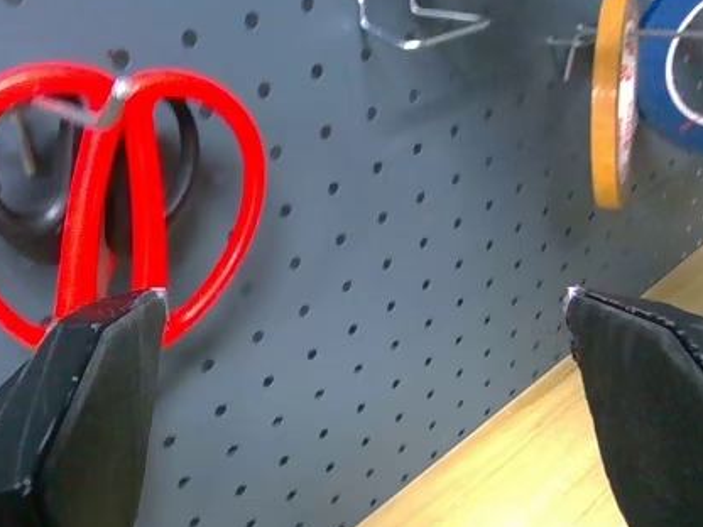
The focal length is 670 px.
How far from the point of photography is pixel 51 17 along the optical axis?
0.585 feet

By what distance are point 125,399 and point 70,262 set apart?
0.105m

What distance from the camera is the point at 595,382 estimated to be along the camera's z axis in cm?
10.3

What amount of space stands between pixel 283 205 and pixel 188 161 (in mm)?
55

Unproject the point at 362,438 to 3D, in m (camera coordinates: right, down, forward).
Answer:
(0.005, 0.087, 0.334)

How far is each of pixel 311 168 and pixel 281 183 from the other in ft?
0.047

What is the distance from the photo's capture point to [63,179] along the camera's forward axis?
17.2 cm

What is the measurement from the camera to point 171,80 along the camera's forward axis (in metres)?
0.169

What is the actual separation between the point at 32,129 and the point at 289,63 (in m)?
0.094

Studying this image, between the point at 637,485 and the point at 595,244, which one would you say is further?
the point at 595,244

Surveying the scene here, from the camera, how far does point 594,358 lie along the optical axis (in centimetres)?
10.3

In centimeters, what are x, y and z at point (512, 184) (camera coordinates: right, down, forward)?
(8.1, -4.0, 34.1)

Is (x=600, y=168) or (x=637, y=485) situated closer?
(x=637, y=485)

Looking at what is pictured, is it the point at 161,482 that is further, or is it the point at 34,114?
the point at 161,482

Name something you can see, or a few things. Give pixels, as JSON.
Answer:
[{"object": "empty wire hook", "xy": [425, 17]}]

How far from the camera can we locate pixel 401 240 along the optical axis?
302 mm

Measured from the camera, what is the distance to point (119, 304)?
0.305 ft

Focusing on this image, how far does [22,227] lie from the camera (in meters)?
0.171
